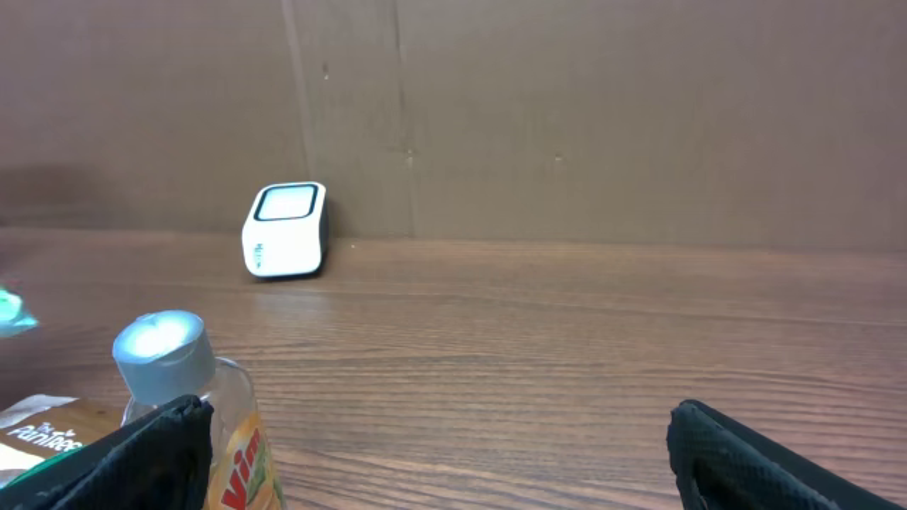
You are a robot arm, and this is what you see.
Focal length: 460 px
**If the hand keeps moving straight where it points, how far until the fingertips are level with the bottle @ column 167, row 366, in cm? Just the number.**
6.2

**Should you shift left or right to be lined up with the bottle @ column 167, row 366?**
left

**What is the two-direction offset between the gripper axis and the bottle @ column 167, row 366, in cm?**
left: 10.3; down: 3.5

